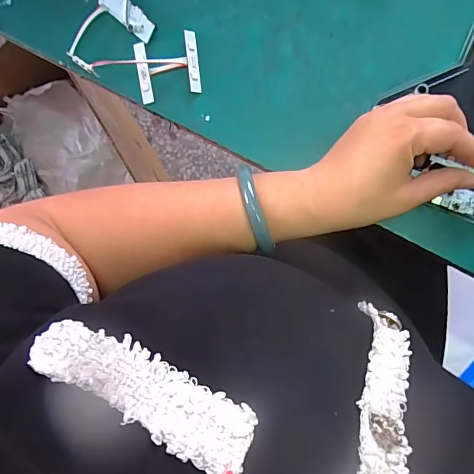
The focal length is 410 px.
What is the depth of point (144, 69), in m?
0.365
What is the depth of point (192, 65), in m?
0.362
